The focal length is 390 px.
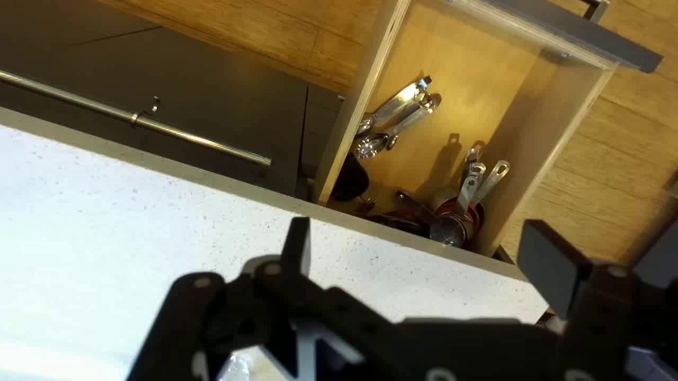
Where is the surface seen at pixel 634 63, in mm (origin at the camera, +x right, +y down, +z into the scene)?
(314, -138, 418)

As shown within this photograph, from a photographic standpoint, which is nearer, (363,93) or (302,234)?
(302,234)

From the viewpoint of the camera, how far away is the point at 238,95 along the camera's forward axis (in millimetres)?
772

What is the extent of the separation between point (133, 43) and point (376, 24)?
592mm

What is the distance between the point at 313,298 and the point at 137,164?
36.4 cm

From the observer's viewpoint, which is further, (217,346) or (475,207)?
(475,207)

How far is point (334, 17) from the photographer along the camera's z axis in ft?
3.789

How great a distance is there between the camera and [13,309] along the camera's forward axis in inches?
18.28

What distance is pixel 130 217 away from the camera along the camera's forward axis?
0.416 m

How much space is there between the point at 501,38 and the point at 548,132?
13.9cm

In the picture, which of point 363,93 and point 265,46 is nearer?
point 363,93

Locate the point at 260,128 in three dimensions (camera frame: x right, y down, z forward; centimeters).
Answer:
(-13.7, -10.6, 65.4)

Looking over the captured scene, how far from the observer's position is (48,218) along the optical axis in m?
0.411

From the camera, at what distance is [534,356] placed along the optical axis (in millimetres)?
85

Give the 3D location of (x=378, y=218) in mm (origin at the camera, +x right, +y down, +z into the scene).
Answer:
(56, 41, 597)

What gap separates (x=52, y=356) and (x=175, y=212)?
28.6 cm

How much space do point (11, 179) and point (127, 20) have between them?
0.752 metres

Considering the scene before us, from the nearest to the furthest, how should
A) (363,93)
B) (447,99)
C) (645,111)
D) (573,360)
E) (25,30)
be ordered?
(573,360), (363,93), (447,99), (25,30), (645,111)

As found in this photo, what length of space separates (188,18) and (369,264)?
1.011 m

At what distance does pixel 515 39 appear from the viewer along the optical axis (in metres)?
0.507

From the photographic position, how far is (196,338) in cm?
8.6

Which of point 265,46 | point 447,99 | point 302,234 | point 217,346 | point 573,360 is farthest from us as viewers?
point 265,46

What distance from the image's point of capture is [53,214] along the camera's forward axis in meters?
0.410
